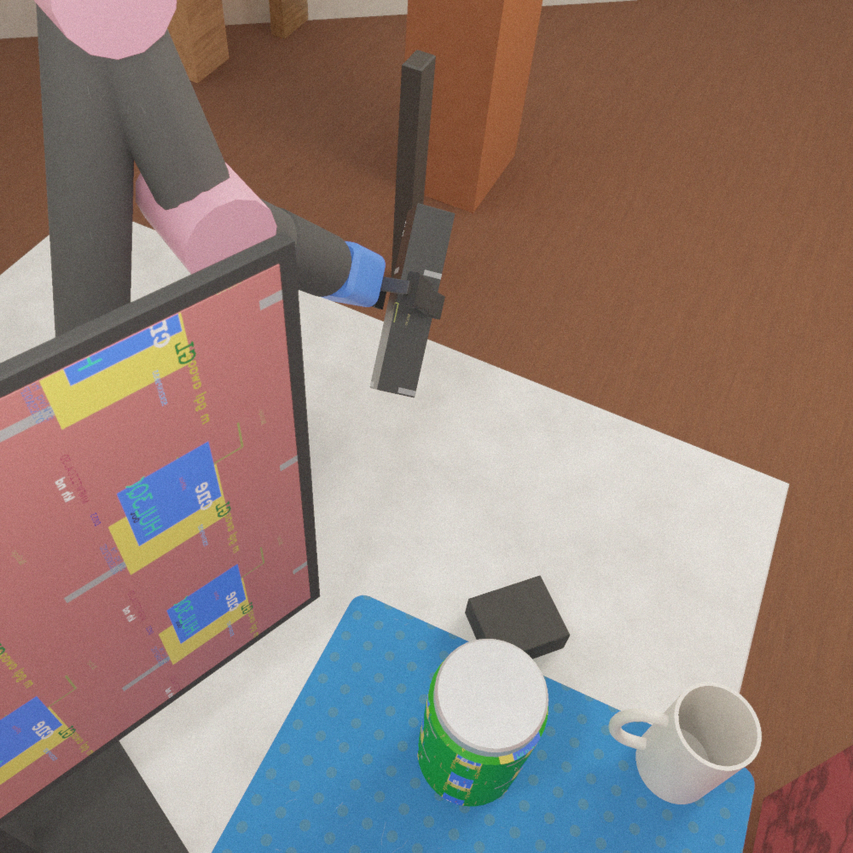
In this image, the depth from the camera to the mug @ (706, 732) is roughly 696 millimetres.
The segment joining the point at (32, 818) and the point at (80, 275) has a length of 421 millimetres.
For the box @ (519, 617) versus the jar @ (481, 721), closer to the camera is the jar.
